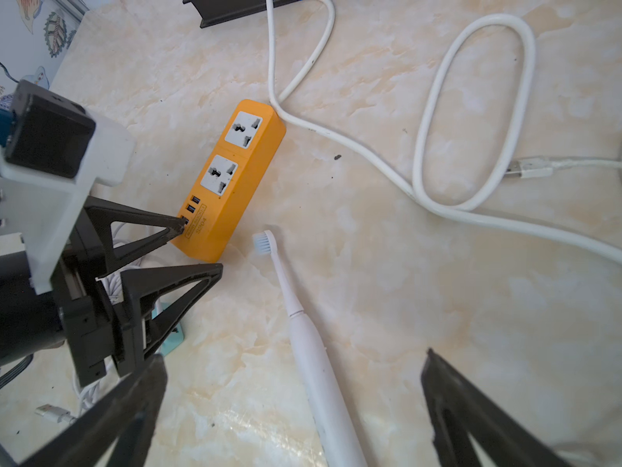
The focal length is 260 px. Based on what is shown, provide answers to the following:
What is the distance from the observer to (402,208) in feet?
0.717

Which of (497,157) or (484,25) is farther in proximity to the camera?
(484,25)

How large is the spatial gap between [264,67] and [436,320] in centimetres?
31.2

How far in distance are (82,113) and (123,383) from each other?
11.3 cm

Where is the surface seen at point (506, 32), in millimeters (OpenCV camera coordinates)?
(166, -160, 229)

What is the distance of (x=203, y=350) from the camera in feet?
0.796

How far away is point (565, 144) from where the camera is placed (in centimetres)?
19.5

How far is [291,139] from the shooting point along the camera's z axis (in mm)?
272

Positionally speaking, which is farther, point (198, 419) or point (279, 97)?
point (279, 97)

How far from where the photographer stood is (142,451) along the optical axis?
0.266 ft

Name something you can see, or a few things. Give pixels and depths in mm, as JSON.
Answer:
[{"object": "electric toothbrush", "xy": [303, 340], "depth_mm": 197}]

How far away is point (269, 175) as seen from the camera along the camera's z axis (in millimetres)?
269

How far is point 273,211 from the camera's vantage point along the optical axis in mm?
256

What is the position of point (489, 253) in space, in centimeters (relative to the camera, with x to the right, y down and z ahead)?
(12.4, 1.2, 19.2)

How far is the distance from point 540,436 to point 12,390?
539mm

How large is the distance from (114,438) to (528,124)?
0.286 m

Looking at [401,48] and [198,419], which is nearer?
[198,419]

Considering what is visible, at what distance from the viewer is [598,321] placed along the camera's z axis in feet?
0.549
